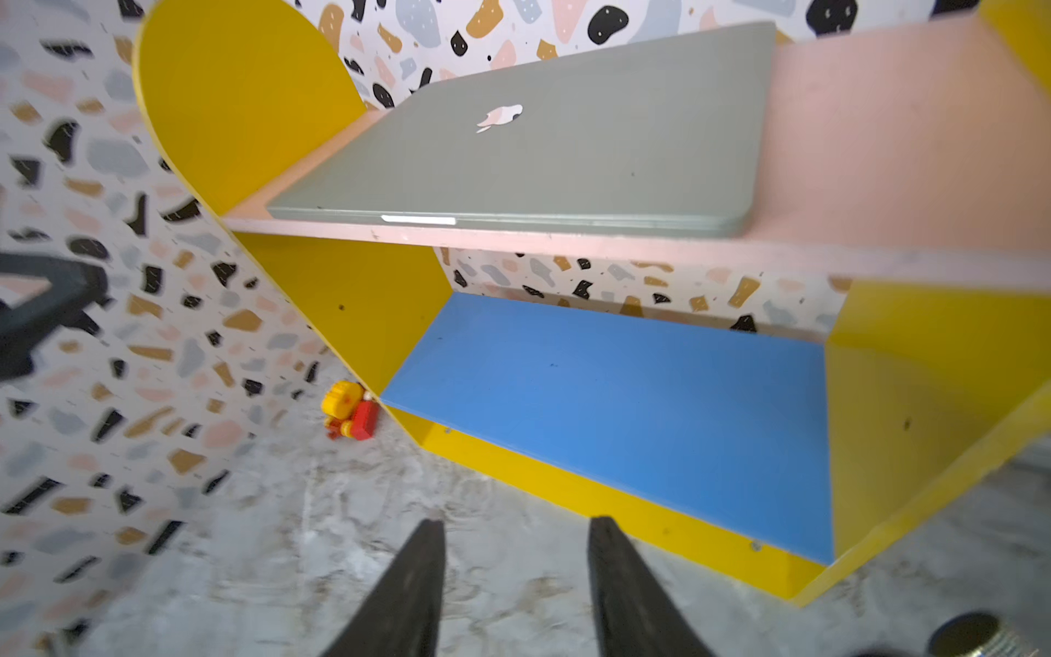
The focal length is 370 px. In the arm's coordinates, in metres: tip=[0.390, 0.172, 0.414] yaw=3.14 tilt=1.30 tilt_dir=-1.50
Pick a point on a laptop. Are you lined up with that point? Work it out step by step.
Laptop: at (611, 140)
Where the gripper would land if it went straight down: below the image
Offset right in the image ≈ 0.054 m
Offset up in the image ≈ 0.159 m
Image right, in the arm's axes = (cos(yaw), sin(yaw)) = (cos(3.14), sin(3.14)) = (-1.000, 0.002)
Image up, in the arm's axes = (-sin(yaw), cos(yaw)) = (-0.002, -1.000)
Move = offset right × image right + offset up × image up = 0.054 × (-1.000, 0.002) + 0.159 × (-0.002, -1.000) = (-0.054, -0.159) m
New position = tip + move = (0.390, 0.172) + (-0.054, -0.159) = (0.336, 0.013) m
Length of the move = √((-0.054)² + (-0.159)²) = 0.168 m
Lined up (within 0.02 m)? 0.168 ≥ 0.02, so no
